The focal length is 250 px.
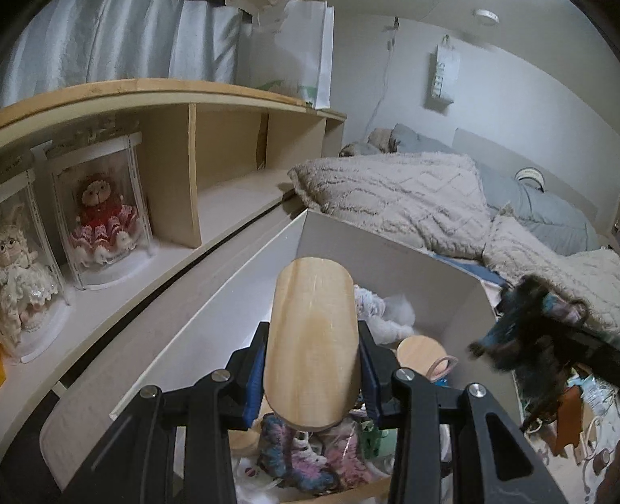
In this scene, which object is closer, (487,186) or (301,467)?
(301,467)

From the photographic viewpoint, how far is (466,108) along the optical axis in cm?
89.0

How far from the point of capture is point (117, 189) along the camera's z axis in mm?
310

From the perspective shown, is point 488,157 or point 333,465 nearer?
point 333,465

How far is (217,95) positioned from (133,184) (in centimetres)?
19.1

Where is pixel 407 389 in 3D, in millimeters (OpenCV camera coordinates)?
(32, 44, 66)

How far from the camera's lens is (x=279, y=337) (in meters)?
0.097

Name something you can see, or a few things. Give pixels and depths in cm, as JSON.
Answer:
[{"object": "open white box", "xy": [393, 250], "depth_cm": 30.6}, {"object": "wooden shelf", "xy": [172, 98], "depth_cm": 24.6}, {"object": "beige blanket", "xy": [393, 190], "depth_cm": 58.2}, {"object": "white fluffy toy", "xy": [389, 316], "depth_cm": 30.9}, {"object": "round wooden lid", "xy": [419, 352], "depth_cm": 25.8}]

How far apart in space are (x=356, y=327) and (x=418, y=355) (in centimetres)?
20.4

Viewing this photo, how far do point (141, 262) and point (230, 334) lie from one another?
25.3 centimetres

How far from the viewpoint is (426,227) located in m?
0.562

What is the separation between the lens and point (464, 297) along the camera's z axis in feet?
0.962

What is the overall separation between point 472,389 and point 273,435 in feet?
0.485

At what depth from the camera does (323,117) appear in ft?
2.810

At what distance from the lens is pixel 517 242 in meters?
0.563

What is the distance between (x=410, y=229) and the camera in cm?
52.6

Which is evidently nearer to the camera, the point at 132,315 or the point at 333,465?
the point at 333,465

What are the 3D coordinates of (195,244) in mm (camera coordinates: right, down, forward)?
(-199, -15, 400)
